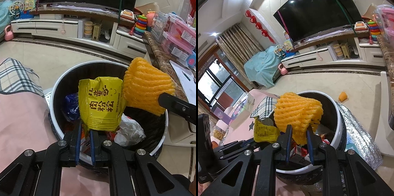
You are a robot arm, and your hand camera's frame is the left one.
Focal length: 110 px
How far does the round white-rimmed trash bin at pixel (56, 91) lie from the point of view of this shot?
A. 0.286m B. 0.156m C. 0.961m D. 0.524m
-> B
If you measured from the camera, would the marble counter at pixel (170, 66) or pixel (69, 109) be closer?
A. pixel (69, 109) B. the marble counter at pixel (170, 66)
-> A
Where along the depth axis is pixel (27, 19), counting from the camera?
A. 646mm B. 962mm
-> B
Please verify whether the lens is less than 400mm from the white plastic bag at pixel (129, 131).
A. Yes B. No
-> A
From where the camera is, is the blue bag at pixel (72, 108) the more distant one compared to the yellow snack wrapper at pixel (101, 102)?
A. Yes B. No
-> A
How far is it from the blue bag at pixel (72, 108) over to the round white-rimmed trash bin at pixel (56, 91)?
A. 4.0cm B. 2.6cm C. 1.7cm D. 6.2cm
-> A
